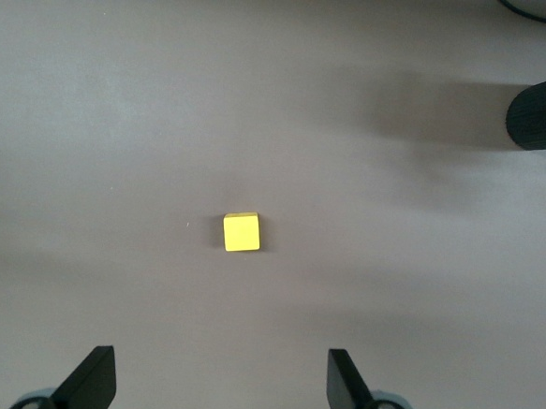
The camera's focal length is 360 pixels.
- Along the gripper's axis, how far is the yellow block at column 241, row 226 ahead of the jaws?
a: 18.9 centimetres
b: 35.9 centimetres
- b
- In the hand cam, gripper up or down to aim squarely at the yellow block at column 241, row 226?
a: down
b: up
- b
